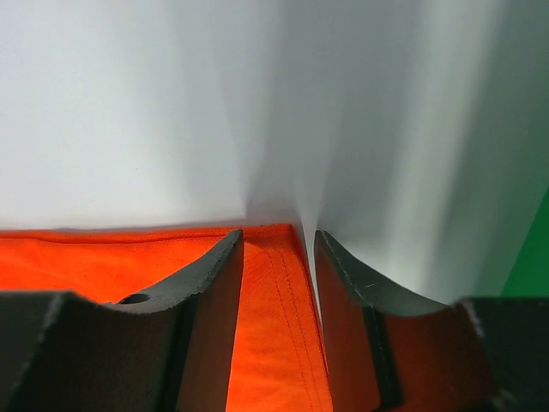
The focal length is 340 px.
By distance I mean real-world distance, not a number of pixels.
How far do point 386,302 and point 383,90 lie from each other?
8.2 centimetres

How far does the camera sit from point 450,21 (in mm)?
110

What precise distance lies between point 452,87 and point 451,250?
0.072m

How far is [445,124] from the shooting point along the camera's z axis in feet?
0.413

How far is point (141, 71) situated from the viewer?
137 mm

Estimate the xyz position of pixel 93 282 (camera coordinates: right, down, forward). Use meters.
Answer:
(-0.102, 0.042, 0.185)

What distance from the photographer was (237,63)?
0.127 metres

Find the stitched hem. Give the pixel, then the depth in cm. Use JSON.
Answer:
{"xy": [283, 292], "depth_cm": 17.3}

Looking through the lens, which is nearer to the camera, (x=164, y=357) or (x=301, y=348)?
(x=164, y=357)

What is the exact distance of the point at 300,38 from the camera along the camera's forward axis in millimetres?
121

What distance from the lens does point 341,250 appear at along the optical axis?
12.6 centimetres

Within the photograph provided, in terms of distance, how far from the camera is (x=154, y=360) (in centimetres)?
6.0

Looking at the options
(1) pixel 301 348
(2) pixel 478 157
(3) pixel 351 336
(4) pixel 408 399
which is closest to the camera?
(4) pixel 408 399

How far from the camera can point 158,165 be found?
15.6cm

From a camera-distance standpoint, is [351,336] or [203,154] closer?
[351,336]

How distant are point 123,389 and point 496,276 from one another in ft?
0.518

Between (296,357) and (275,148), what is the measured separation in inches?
4.92

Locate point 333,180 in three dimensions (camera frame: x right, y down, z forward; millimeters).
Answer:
(25, -12, 147)
